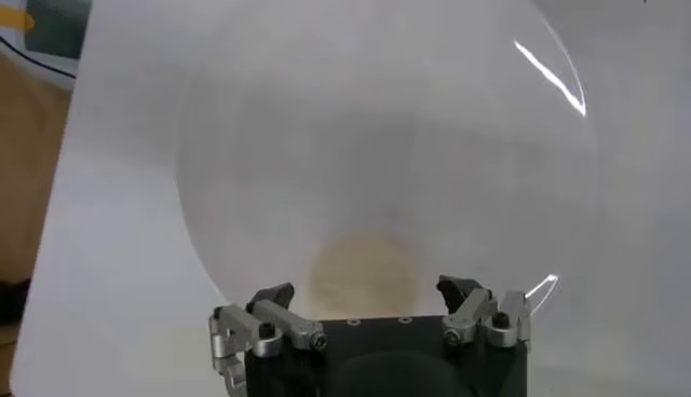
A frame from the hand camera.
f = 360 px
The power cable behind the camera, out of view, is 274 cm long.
Operator: From where this photo was taken, how far away is the spot at pixel (361,296)? Report lengths in millimetres. No need to be exact.
Robot: 270
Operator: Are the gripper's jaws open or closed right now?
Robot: They are open.
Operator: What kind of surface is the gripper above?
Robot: It is above a smooth, pale surface, like a white tabletop.
Operator: Can you tell how far the spot at (362,270) is from the camera? Report lengths in millimetres. No need to be exact.
Robot: 273
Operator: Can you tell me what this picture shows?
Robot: A robot gripper with metal-and-black fingers hovers over a large, round, glossy, pale or see-through object on a white surface, with a faint beige round patch near the fingers.
Operator: Depth reading at the spot at pixel (441,145)? Report lengths in millimetres. No need to be exact.
Robot: 282
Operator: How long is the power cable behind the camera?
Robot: 274 cm
